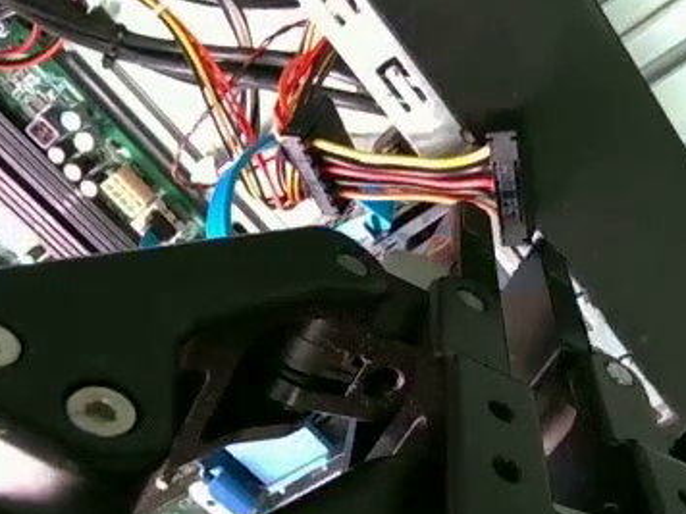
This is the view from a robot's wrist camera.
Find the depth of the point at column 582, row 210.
roughly 6.6 inches
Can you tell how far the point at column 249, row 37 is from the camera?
roughly 12.2 inches
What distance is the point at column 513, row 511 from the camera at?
roughly 2.9 inches
